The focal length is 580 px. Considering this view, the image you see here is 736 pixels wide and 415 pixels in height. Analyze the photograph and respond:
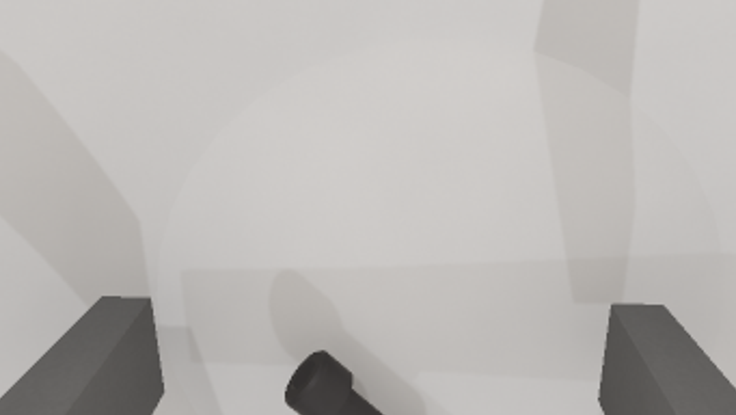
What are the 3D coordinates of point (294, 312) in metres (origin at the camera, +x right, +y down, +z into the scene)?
(-0.015, 0.021, 0.124)

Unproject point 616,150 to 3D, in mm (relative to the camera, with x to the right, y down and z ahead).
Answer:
(46, -11, 105)

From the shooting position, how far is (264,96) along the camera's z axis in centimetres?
10.5

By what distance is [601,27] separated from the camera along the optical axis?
0.094 metres

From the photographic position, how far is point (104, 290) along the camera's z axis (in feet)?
0.392

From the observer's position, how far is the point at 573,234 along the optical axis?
11.3cm

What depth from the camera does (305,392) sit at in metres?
0.116

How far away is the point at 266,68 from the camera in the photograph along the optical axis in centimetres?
10.1

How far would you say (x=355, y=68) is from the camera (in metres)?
0.102

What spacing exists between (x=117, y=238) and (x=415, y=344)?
6.3 cm

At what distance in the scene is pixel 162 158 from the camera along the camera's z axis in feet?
0.357
